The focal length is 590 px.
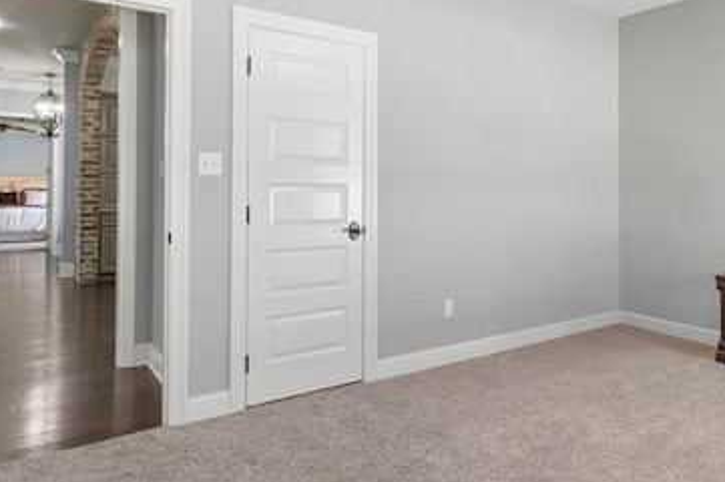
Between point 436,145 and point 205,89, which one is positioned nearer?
point 205,89

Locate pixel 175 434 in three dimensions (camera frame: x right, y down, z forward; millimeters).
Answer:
(-892, 926, 3038)

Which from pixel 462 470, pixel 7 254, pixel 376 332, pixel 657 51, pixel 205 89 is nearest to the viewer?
pixel 462 470

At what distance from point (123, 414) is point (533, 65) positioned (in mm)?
3666

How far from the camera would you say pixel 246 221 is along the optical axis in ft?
10.8

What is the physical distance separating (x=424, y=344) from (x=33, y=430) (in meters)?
2.25

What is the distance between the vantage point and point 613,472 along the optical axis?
2529 millimetres

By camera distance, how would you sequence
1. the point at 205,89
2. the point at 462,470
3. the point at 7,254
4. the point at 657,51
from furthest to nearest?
1. the point at 7,254
2. the point at 657,51
3. the point at 205,89
4. the point at 462,470

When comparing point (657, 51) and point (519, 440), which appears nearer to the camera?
point (519, 440)

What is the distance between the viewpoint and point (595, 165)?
4980 millimetres

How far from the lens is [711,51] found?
14.3 ft

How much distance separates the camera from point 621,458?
104 inches

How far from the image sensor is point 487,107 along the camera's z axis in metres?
4.21

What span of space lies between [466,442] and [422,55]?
244cm

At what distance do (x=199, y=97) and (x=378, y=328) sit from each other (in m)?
1.78

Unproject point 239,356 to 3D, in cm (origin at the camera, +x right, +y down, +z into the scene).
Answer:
(-65, 61, 331)

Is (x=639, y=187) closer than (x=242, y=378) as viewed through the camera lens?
No

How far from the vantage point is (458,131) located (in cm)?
408

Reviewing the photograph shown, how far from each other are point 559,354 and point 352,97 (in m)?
2.40

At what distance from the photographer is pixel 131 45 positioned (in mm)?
3978

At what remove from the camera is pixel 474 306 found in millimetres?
4278

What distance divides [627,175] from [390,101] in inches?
103

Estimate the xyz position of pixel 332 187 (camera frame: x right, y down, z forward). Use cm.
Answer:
(-17, -34, 359)
